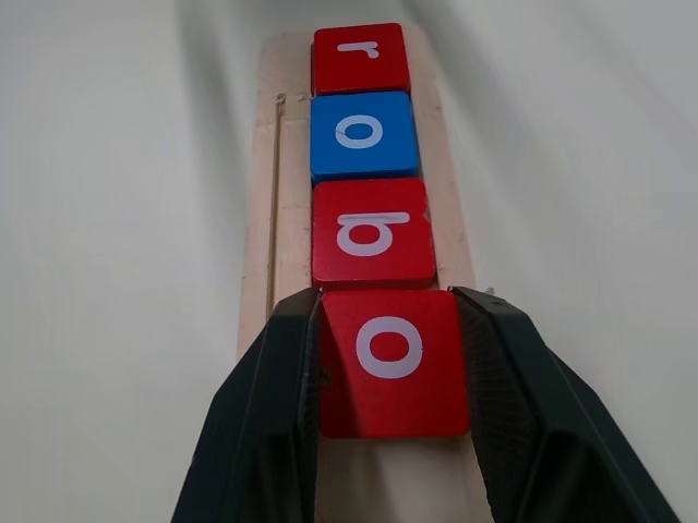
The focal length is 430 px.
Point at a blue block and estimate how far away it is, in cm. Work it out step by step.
Pixel: (362, 133)
Endpoints: (310, 140), (415, 132)
Size in pixels = √((415 − 310)² + (140 − 132)²) = 105 px
Physical size ≈ 3.1 cm
Distance from the camera = focal length × physical size ÷ size in pixels = 430 × 3.1 ÷ 105 = 12.7 cm
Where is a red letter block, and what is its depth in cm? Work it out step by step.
Pixel: (390, 351)
Endpoints: (395, 291), (395, 437)
Size in pixels = 437 − 291 = 146 px
Physical size ≈ 3.0 cm
Distance from the camera = focal length × physical size ÷ size in pixels = 430 × 3.0 ÷ 146 = 8.8 cm
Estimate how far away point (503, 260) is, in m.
0.12
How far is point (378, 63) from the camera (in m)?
0.14
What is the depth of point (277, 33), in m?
0.17
